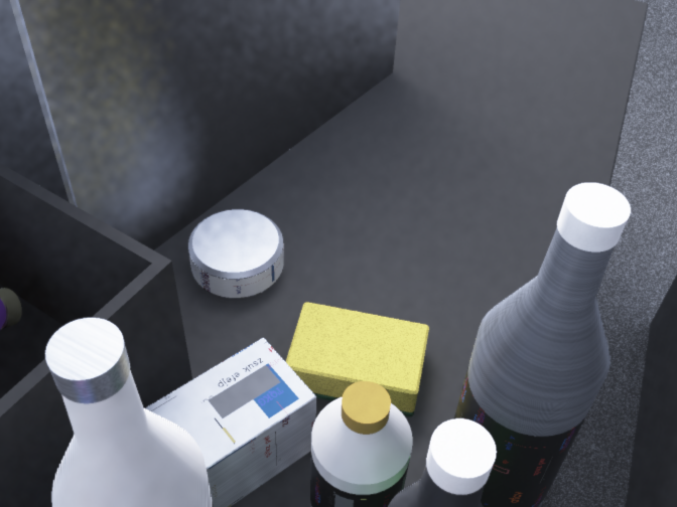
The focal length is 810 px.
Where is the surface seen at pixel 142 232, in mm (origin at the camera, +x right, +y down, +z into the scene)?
(-178, -19, 730)

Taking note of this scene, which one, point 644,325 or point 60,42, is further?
point 644,325

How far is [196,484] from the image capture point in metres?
0.395

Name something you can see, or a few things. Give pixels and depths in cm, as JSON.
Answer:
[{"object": "can", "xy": [236, 254], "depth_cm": 71.0}, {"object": "box", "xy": [244, 419], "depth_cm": 55.4}, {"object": "sponge", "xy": [358, 353], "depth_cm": 64.2}]

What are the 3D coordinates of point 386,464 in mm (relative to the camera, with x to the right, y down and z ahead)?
(30, 131, 501)

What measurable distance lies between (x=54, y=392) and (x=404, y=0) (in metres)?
0.771

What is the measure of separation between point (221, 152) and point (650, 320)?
41.55 inches

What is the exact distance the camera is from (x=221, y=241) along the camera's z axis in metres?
0.719

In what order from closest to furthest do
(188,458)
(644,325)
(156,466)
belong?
(156,466) → (188,458) → (644,325)

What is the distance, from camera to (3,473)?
0.468 meters

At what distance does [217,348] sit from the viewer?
684 millimetres

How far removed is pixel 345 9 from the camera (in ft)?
2.663

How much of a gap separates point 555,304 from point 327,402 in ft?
0.920

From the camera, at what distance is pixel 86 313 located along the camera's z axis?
0.643 m

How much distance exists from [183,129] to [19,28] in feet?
0.646

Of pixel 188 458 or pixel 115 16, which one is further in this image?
pixel 115 16

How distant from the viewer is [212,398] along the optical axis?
1.852ft

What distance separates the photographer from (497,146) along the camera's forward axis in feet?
2.874
